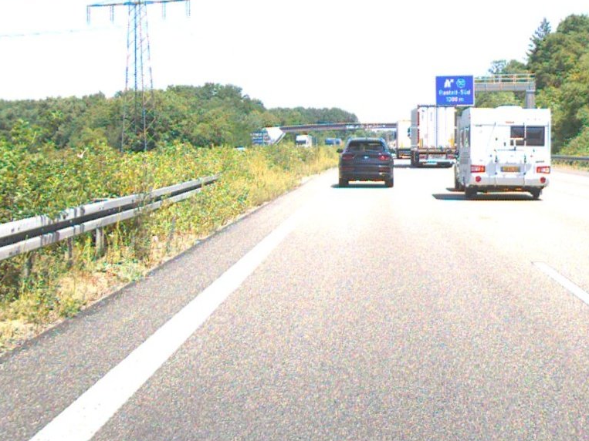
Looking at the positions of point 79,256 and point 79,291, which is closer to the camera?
point 79,291

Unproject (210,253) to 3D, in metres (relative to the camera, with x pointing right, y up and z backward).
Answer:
(-1.17, -0.43, -17.66)

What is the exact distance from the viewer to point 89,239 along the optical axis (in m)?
14.9

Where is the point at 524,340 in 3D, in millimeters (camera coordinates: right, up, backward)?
(1801, -895, -9706)

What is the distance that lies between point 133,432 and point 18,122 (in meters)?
7.30

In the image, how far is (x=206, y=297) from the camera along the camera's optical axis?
12718mm

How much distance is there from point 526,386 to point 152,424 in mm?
2367

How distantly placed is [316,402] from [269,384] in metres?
0.78

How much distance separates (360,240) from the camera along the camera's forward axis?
65.7 ft

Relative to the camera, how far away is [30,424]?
23.3 ft

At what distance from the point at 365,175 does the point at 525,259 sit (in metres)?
26.7

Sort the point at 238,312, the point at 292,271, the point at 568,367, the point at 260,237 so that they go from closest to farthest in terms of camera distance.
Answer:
the point at 568,367 < the point at 238,312 < the point at 292,271 < the point at 260,237

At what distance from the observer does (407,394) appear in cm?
766

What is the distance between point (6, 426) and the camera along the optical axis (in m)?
7.03

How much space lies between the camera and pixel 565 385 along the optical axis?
25.9 feet

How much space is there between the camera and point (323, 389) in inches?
312

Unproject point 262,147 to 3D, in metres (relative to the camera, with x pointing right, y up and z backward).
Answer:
(-1.21, 2.64, -47.72)

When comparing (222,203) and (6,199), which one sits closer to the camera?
(6,199)

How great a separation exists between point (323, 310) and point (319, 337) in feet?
4.76

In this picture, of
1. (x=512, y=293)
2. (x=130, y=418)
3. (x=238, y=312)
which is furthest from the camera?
(x=512, y=293)

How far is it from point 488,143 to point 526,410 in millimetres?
26432

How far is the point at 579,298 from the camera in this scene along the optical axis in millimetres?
12260

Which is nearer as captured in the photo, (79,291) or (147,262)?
(79,291)
